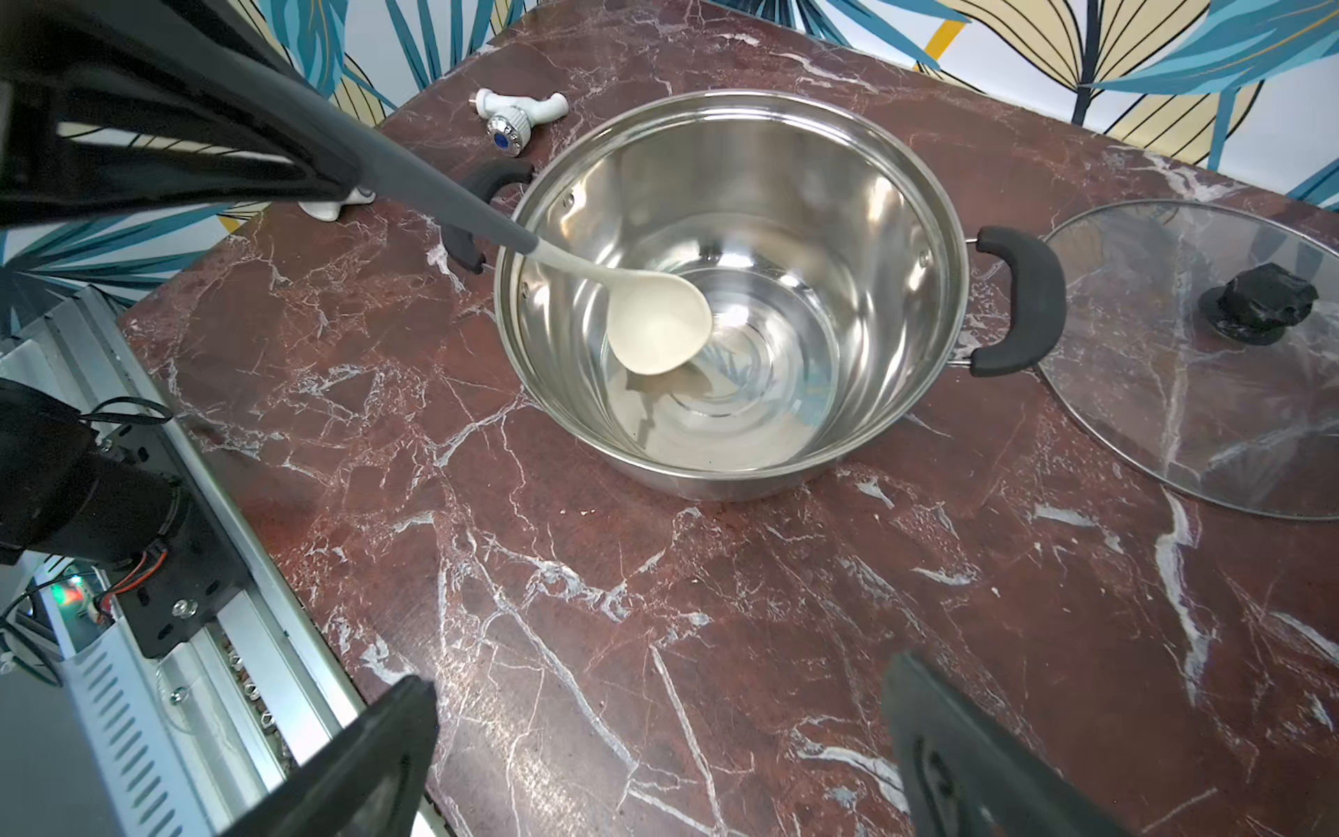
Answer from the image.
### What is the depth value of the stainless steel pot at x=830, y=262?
approx. 33.8 cm

